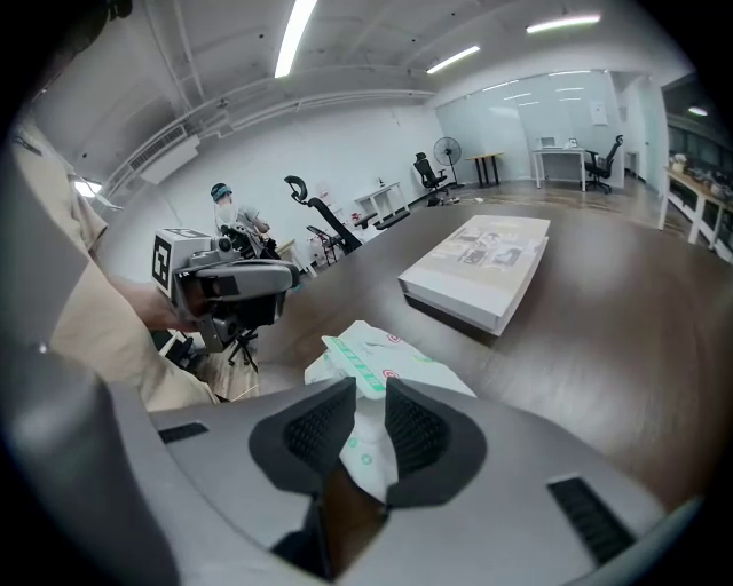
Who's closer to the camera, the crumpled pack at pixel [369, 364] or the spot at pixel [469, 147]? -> The crumpled pack at pixel [369, 364].
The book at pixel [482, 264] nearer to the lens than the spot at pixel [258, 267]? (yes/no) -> No.
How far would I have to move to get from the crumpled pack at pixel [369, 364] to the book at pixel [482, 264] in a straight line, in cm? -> ~21cm.
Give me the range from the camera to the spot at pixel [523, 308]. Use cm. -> ~18cm.
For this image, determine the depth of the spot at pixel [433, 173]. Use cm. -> ~359cm.
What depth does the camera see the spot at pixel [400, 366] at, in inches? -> ~6in.
